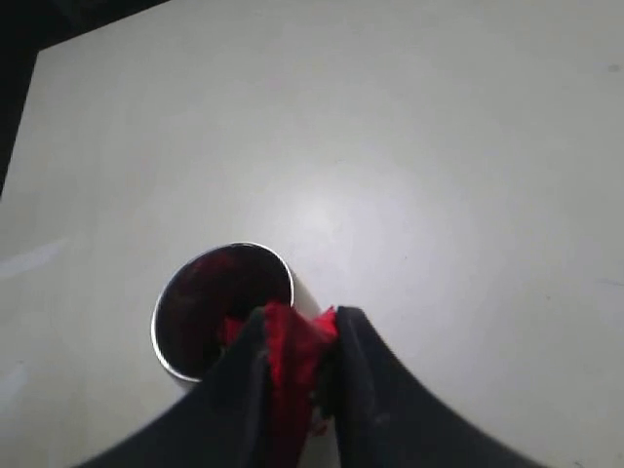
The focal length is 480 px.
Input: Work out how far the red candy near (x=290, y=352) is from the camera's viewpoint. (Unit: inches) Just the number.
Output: 3.7
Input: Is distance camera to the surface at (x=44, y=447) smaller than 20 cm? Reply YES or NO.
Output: NO
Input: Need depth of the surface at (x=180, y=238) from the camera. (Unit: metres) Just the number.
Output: 0.350
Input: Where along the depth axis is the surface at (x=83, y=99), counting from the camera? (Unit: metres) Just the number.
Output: 0.525
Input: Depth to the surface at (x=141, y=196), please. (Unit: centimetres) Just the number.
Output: 39.2
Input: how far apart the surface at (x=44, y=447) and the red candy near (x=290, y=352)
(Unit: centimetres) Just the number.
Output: 25.4
